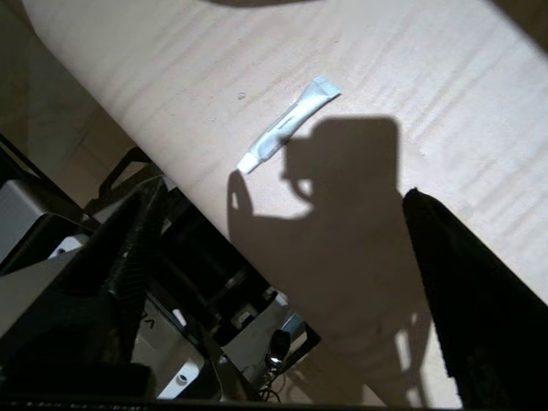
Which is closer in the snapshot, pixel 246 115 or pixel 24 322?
pixel 24 322

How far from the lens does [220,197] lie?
0.244 m

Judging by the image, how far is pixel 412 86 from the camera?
0.703 ft

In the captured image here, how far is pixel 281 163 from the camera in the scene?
232 millimetres

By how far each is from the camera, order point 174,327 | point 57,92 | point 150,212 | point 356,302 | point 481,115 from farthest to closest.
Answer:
1. point 57,92
2. point 174,327
3. point 356,302
4. point 481,115
5. point 150,212

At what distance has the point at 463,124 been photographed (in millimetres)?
213

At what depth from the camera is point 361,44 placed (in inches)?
8.49

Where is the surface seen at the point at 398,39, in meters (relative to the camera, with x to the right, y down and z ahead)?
(0.070, -0.094, 0.212)

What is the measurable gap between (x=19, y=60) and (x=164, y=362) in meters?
1.166

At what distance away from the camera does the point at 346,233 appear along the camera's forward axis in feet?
0.761

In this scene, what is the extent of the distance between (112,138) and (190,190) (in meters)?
0.919

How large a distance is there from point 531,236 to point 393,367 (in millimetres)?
113

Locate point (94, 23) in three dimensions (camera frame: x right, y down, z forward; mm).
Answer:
(-121, -122, 240)

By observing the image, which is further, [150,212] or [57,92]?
[57,92]

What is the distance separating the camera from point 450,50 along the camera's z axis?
20.9cm

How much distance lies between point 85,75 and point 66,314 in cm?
23.4

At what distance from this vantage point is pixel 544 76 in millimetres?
204

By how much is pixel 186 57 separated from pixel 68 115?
3.376 feet

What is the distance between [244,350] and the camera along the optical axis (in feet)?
2.654

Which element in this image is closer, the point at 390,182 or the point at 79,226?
the point at 390,182

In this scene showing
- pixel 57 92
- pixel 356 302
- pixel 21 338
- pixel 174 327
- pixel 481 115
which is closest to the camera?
pixel 21 338

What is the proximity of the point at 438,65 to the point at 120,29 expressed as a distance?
19.9 cm

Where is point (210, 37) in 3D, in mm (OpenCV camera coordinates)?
(-40, -105, 228)
